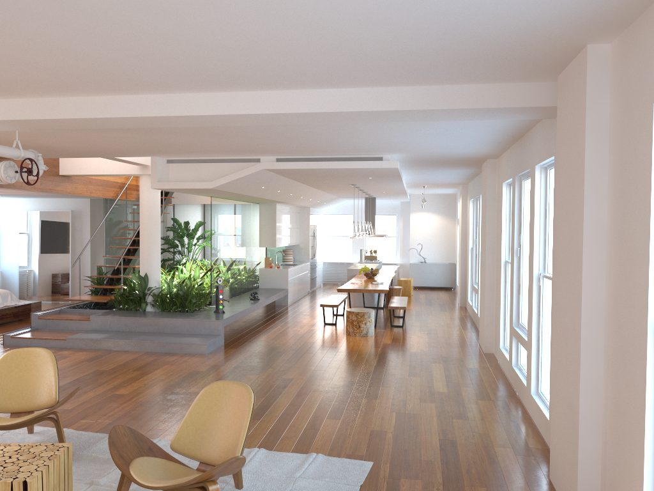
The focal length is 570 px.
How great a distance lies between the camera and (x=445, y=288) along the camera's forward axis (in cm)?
1647

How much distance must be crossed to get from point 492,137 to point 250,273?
7221mm

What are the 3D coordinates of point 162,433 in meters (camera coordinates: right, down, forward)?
(-1.39, 1.59, 4.79)

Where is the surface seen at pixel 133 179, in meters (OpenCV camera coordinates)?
(-4.01, -1.36, 11.73)

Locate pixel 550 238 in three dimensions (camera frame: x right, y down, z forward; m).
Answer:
(2.02, -0.07, 5.12)

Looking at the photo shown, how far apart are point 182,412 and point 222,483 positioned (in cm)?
165

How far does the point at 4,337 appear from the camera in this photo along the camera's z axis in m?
8.22

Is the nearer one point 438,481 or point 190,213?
point 438,481

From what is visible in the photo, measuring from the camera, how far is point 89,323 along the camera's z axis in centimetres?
865

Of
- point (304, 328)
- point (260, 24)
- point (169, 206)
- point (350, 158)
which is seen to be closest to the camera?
point (260, 24)

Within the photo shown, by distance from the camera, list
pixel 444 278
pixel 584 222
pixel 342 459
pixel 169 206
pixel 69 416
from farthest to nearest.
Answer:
pixel 444 278 → pixel 169 206 → pixel 69 416 → pixel 342 459 → pixel 584 222

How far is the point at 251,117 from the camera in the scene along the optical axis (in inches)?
179

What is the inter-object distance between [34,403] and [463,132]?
4.54 m

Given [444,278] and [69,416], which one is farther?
[444,278]

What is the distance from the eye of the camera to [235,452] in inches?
133

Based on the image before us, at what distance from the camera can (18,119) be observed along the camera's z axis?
472 cm

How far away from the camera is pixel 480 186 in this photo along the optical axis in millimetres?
9888

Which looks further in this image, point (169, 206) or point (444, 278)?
point (444, 278)

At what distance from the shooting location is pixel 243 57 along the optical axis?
11.5ft

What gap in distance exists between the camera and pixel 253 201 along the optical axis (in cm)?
1156

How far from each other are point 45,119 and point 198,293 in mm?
5150

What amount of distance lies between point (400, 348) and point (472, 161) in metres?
2.89

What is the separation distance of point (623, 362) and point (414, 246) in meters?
13.7
